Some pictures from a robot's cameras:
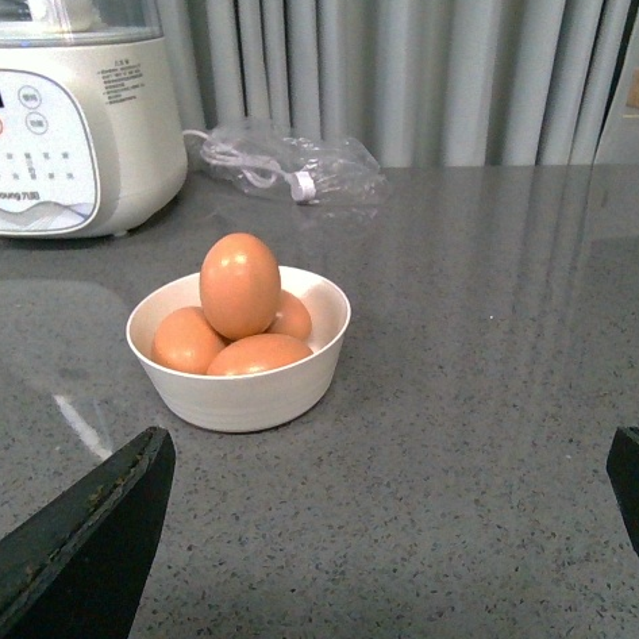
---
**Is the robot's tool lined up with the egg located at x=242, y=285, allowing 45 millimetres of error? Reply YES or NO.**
NO

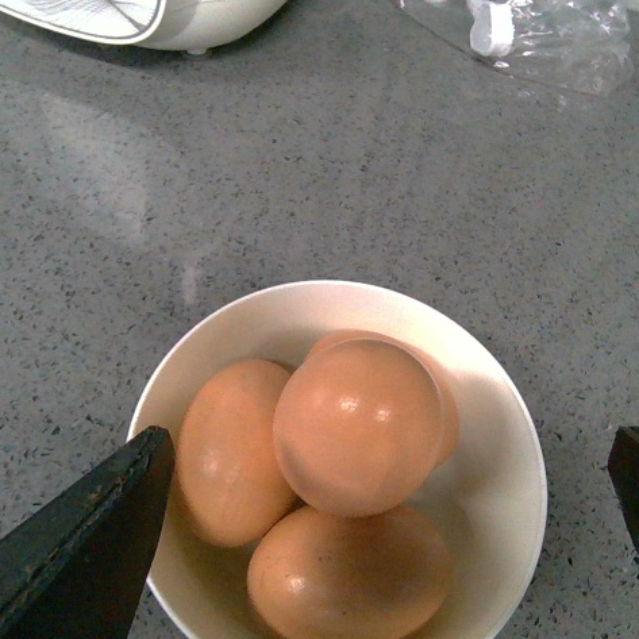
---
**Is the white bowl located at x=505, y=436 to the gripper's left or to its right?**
Pretty sure it's right.

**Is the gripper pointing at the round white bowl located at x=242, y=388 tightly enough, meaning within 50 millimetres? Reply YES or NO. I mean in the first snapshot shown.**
NO

